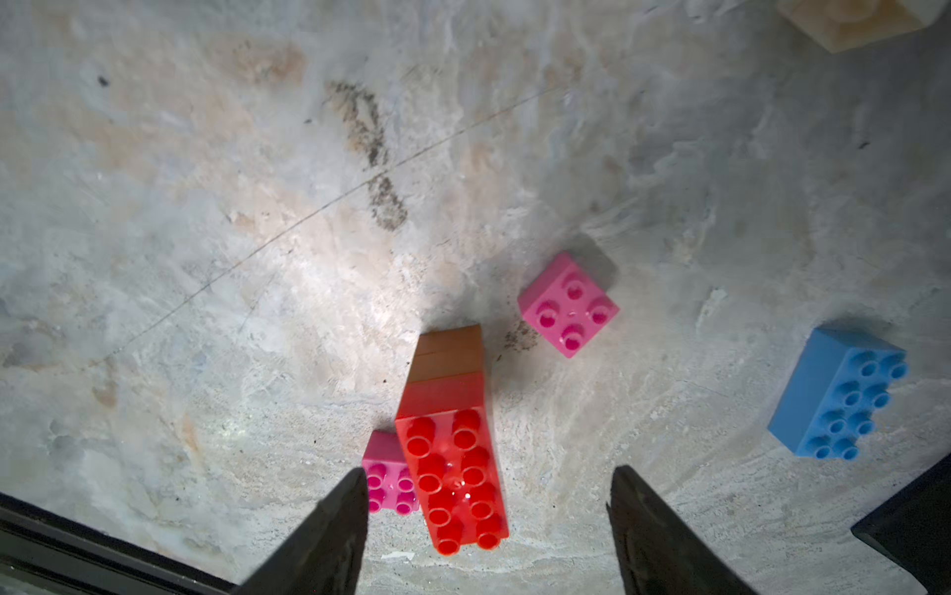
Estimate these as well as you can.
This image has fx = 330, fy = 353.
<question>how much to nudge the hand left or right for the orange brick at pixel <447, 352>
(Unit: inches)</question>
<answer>Left: 0.7 in.</answer>
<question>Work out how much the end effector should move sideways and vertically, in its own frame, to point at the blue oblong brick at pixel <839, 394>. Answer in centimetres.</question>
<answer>Right: 17.4 cm, down: 2.8 cm.</answer>
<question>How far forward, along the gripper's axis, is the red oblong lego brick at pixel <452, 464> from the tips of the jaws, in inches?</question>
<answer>~0.8 in.</answer>
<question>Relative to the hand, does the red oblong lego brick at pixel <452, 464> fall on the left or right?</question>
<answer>Left.</answer>
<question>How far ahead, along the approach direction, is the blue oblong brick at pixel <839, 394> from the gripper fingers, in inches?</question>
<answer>~2.6 in.</answer>
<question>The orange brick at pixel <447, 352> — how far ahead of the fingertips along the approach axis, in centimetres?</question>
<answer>~5.9 cm.</answer>
